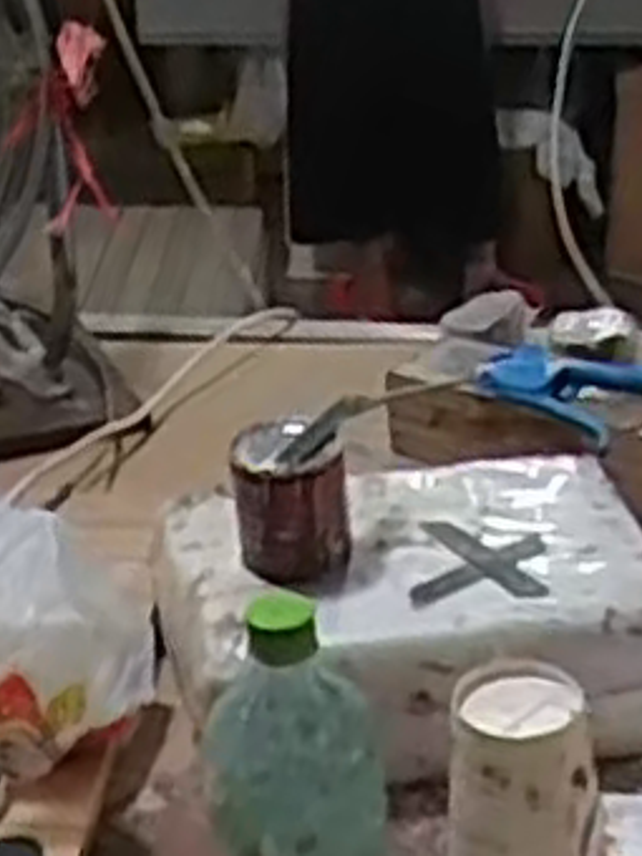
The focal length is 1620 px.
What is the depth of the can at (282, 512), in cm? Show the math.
Opposite edges: (290, 416), (290, 587)
True span ≈ 9.8 cm
Span in pixels = 587 − 416 = 171 px
Distance from the camera = focal length × true span / span in pixels = 1620 × 9.8 / 171 = 92.8 cm
